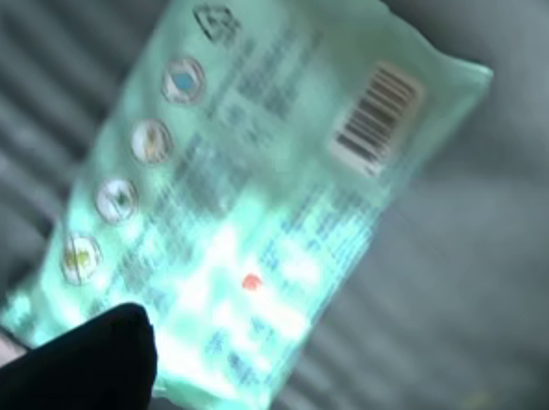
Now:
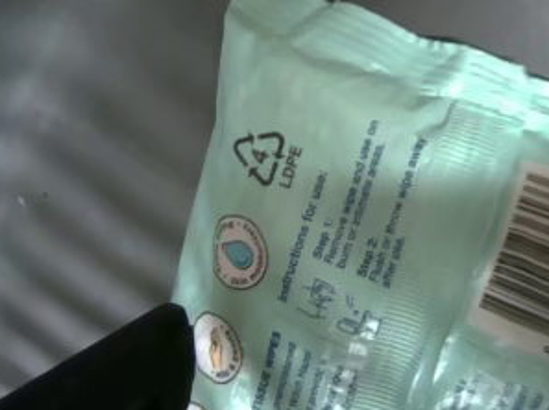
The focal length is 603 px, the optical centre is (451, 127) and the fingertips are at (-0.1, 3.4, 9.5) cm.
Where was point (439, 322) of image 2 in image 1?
[308, 145]
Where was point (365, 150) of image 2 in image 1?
[284, 32]
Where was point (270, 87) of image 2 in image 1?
out of view
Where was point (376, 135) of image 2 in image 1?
[292, 25]
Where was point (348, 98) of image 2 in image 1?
out of view
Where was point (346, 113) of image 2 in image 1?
[275, 7]
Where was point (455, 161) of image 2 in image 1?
[337, 51]
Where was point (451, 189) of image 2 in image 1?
[332, 67]
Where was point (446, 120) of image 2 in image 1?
[336, 26]
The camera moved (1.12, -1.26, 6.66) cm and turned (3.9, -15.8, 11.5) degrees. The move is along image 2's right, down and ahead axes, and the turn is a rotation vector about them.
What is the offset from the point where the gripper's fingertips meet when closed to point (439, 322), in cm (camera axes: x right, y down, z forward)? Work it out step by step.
In image 1: (308, 145)
Lens distortion: small
Without the rotation = (308, 145) rotated by (-3.9, 15.8, -11.5) degrees = (486, 196)
Disparity in y = 196 − 322 = -126 px
Pixels from centre = 196 − 127 = 69 px
Depth = (focal length × move down − pixels from centre × move ahead) ÷ disparity = (603 × (-1.26) − 69 × 6.66) ÷ (-126) = (-759.78 − 459.54) ÷ (-126) = -1219.32 ÷ (-126) = 9.7 cm
Right of the camera = (x − centre x) × depth ÷ focal length = (439 − 451) × 9.7 ÷ 603 = -0.2 cm
Down from the camera = (y − centre y) × depth ÷ focal length = (322 − 127) × 9.7 ÷ 603 = 3.1 cm
Offset = (right, down, depth) − fingertips = (-0.2, 3.1, 9.7) − (-0.1, 3.4, 9.5) = (-0.1, -0.3, 0.2) cm
Between the fingers? yes
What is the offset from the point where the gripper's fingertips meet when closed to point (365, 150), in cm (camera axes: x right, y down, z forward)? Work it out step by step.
In image 1: (284, 32)
Lens distortion: small
Without the rotation = (284, 32) rotated by (-3.9, 15.8, -11.5) degrees = (443, 94)
Disparity in x = 443 − 365 = 78 px
Pixels from centre = 443 − 451 = -8 px
Depth = (focal length × move right − pixels from centre × move ahead) ÷ disparity = (603 × 1.12 − (-8) × 6.66) ÷ 78 = (675.36 − (-53.28)) ÷ 78 = 728.64 ÷ 78 = 9.3 cm
Right of the camera = (x − centre x) × depth ÷ focal length = (365 − 451) × 9.3 ÷ 603 = -1.3 cm
Down from the camera = (y − centre y) × depth ÷ focal length = (150 − 127) × 9.3 ÷ 603 = 0.4 cm
Offset = (right, down, depth) − fingertips = (-1.3, 0.4, 9.3) − (-0.1, 3.4, 9.5) = (-1.2, -3.0, -0.2) cm
Between the fingers? no
